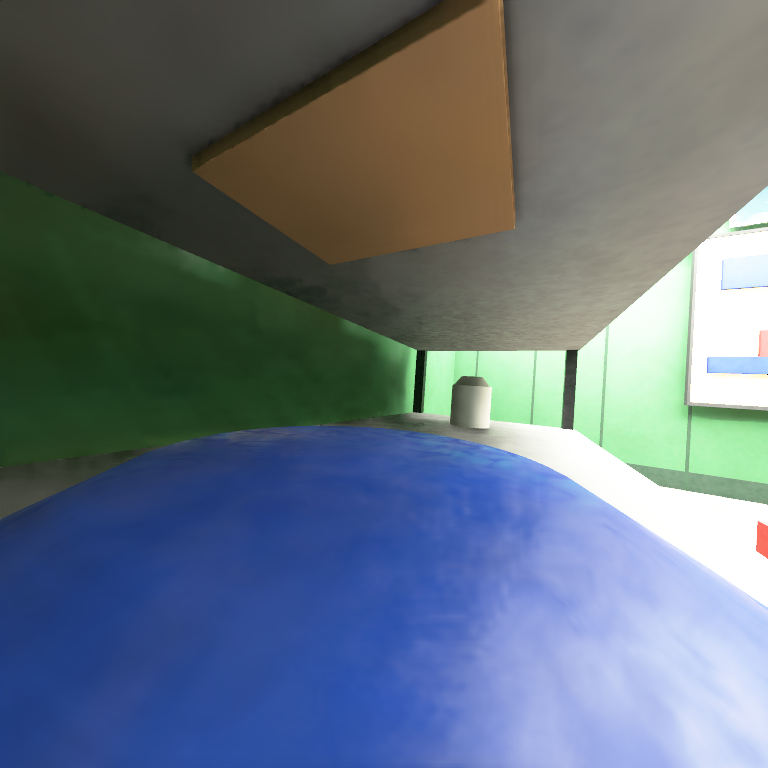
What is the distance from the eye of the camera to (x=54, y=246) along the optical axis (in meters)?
0.673

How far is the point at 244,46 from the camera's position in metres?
0.310

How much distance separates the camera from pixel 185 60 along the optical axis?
1.077ft

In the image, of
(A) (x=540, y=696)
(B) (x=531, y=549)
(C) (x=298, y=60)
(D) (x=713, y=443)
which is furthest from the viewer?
(D) (x=713, y=443)

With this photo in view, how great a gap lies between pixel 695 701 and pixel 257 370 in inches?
51.49

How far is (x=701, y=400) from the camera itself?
301.1cm

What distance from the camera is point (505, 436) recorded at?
146.0 centimetres

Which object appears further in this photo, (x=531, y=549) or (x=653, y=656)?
(x=531, y=549)

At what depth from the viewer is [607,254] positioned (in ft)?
2.278

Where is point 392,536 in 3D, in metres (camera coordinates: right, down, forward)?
(0.003, 0.056, 0.100)

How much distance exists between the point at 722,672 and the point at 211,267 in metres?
1.292

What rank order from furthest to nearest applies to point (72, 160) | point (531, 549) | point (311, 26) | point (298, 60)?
point (72, 160)
point (298, 60)
point (311, 26)
point (531, 549)

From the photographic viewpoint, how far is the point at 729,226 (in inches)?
119.22

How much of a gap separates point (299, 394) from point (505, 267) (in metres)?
1.100

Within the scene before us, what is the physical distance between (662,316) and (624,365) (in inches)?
27.10

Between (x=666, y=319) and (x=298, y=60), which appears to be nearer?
(x=298, y=60)

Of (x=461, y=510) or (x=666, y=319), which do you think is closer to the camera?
(x=461, y=510)

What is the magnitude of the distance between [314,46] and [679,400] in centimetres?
460.7

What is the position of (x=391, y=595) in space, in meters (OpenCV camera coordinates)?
(0.002, 0.056, 0.071)

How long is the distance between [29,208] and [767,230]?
5478mm

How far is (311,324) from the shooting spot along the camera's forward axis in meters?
1.478

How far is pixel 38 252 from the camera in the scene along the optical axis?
2.139 feet

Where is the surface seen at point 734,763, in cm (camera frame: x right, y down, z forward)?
(7.3, 7.9, 5.6)
